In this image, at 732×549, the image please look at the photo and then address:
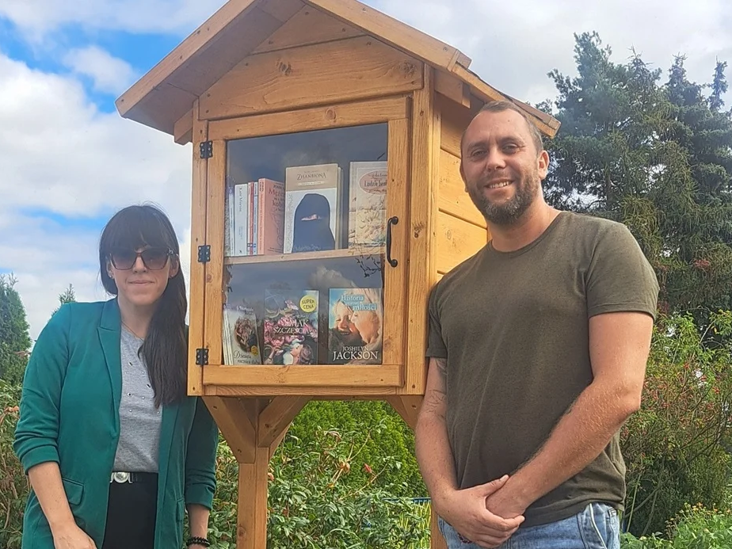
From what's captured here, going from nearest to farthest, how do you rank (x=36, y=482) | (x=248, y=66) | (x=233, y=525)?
(x=36, y=482) → (x=248, y=66) → (x=233, y=525)

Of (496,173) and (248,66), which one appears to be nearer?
(496,173)

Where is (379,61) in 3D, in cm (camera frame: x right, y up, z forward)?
(4, 63, 259)

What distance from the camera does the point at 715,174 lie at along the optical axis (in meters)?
18.2

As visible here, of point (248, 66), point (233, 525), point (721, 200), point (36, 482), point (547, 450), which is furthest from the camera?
point (721, 200)

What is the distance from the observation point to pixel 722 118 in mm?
18848

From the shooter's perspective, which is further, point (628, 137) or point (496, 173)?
point (628, 137)

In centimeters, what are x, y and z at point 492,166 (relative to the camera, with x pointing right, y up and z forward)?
(32, 27, 221)

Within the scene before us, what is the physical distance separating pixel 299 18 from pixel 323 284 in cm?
84

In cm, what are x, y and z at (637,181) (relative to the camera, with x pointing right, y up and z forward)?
(544, 186, 1766)

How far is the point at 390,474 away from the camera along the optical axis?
6.53 m

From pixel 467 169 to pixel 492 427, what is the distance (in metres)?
0.66

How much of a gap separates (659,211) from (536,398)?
1638 cm

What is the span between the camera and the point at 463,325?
2.21 metres

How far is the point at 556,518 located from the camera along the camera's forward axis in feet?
6.54

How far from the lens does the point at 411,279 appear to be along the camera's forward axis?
2.49m

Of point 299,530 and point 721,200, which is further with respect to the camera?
point 721,200

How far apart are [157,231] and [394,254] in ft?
2.36

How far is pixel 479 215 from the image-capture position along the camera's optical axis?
9.43 ft

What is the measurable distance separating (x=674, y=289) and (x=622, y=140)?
3.27 metres

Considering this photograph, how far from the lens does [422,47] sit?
2449 millimetres

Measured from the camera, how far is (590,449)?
1.94m

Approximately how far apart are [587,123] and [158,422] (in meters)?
17.8
